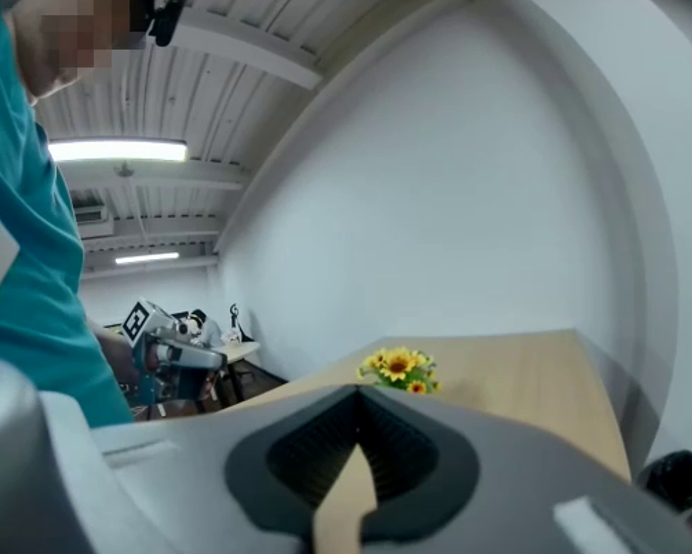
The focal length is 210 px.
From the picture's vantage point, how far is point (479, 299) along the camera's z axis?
846mm

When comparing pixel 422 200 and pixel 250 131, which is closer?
pixel 422 200

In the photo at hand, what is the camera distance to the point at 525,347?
57.1 cm

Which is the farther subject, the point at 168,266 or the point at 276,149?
the point at 168,266

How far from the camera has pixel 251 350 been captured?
174.1 centimetres

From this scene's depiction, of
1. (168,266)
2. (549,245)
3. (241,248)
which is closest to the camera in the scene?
(549,245)

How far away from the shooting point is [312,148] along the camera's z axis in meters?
1.604

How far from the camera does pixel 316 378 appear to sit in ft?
2.635

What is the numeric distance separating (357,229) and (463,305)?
793 millimetres

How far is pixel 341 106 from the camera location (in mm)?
1329

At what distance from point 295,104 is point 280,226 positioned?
3.799 feet

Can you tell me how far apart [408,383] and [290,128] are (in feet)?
6.828

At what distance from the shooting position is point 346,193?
4.520 feet

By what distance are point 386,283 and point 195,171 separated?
255.1 centimetres

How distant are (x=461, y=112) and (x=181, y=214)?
4.290 metres

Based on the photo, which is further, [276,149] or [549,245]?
[276,149]

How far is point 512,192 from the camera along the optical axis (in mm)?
698

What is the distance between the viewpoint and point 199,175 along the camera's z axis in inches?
82.06

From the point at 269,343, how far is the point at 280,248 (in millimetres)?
1351

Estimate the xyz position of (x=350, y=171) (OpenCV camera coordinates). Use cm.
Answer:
(2.8, -71.4, 133.4)

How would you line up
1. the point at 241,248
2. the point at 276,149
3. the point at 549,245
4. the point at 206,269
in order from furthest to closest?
the point at 206,269 > the point at 241,248 > the point at 276,149 > the point at 549,245

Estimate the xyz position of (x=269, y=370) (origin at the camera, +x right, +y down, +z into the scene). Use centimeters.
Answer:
(-114.4, 136.2, 282.2)

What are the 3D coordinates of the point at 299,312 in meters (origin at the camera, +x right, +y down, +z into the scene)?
(-0.446, 0.336, 1.965)
